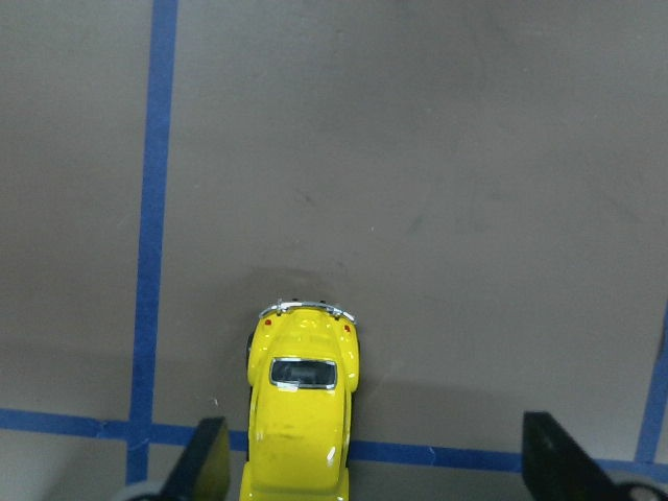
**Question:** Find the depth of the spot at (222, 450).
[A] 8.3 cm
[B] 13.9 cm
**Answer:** B

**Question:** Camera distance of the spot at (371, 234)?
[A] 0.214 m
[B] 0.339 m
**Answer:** A

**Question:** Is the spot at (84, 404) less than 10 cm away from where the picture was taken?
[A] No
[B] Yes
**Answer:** A

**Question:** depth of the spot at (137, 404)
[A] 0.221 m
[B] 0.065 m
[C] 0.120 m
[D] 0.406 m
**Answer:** A

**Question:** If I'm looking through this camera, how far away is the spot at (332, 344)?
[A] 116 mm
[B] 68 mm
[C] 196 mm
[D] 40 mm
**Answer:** C

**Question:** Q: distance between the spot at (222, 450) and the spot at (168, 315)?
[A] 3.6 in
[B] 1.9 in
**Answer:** A

